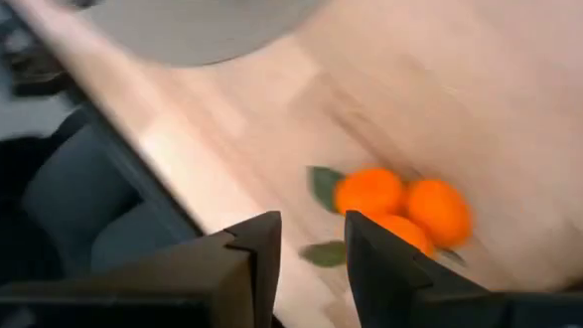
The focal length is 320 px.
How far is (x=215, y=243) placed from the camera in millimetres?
71

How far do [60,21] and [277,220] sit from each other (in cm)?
38.5

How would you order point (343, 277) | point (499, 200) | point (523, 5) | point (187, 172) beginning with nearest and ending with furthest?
1. point (523, 5)
2. point (499, 200)
3. point (343, 277)
4. point (187, 172)

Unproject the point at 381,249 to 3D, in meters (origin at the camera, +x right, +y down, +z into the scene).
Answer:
(0.021, 0.020, 0.076)

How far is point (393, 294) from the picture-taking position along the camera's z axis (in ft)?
0.23

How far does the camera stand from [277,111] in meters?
0.25

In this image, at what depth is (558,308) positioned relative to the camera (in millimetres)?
37

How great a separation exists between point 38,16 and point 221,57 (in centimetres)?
25.5

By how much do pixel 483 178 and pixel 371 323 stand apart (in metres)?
0.16

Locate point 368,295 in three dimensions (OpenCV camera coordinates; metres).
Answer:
(0.020, 0.033, 0.082)

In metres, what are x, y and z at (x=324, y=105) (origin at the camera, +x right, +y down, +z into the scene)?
(0.024, -0.042, 0.238)

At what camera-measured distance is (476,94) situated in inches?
7.86

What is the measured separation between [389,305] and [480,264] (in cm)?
18.1

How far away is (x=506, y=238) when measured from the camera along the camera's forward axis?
0.21 meters

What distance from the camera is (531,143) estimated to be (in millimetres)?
196

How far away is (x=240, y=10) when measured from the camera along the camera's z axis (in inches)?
9.63

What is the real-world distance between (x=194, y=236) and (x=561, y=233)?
0.28m

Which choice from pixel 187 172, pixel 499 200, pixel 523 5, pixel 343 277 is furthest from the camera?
pixel 187 172

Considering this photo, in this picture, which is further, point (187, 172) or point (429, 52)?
point (187, 172)

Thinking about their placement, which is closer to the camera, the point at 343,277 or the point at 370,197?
the point at 370,197

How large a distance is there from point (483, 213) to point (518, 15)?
11.6 centimetres

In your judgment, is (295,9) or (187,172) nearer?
(295,9)

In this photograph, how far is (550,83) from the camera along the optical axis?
0.19m
